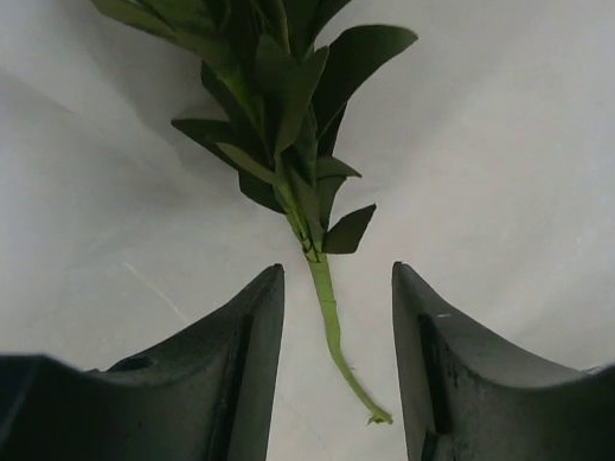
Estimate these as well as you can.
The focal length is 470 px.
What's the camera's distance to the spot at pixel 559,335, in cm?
35.0 cm
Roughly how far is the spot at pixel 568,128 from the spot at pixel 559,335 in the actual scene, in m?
0.206 m
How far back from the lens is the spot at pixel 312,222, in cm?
15.1 cm
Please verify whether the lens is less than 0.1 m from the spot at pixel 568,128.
No
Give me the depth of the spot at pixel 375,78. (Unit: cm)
15.1 cm
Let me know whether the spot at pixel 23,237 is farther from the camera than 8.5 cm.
Yes
